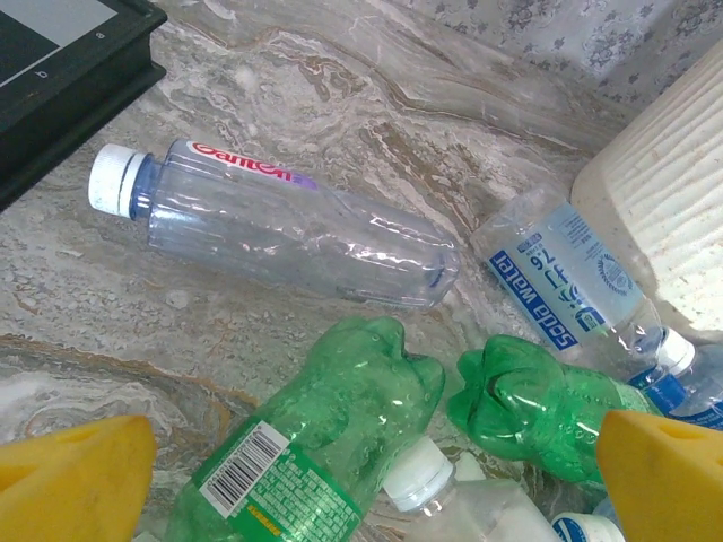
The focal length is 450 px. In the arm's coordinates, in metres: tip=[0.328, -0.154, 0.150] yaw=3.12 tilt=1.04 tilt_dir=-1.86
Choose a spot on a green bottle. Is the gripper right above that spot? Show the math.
Green bottle: pixel (327, 435)
Where the gripper would land: (285, 474)
Offset right in the image ≈ 0.014 m
Offset up in the image ≈ 0.014 m
Image right, in the arm's axes = (cos(yaw), sin(yaw)) = (cos(3.12), sin(3.12)) = (-1.000, 0.022)
Image up, in the arm's axes = (-sin(yaw), cos(yaw)) = (-0.022, -1.000)
Move = offset right × image right + offset up × image up = 0.014 × (-1.000, 0.022) + 0.014 × (-0.022, -1.000) = (-0.014, -0.014) m
Target = tip + move = (0.328, -0.154) + (-0.014, -0.014) = (0.314, -0.168) m
Distance to move = √((-0.014)² + (-0.014)²) = 0.01980 m
Lined up (within 0.02 m)? 0.01980 < 0.02, so yes
